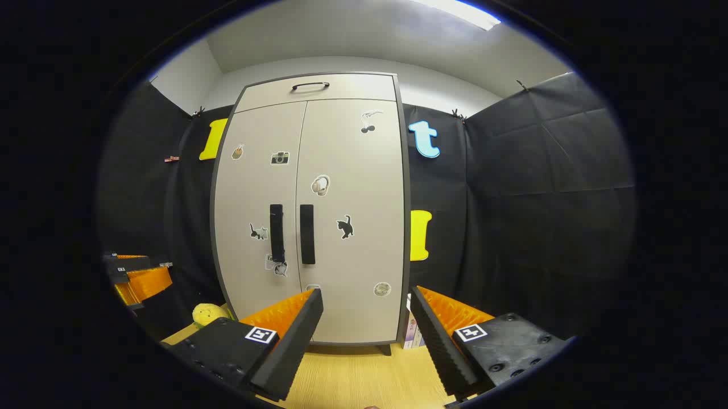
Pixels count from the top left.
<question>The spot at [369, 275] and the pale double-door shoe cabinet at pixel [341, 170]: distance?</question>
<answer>27.4 cm.</answer>
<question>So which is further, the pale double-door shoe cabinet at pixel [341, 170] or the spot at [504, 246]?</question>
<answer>The spot at [504, 246].</answer>
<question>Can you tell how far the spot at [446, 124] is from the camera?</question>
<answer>83.4 cm.</answer>
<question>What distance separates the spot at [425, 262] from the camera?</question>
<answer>81.2 cm.</answer>
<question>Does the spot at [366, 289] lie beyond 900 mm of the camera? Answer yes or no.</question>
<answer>No.</answer>
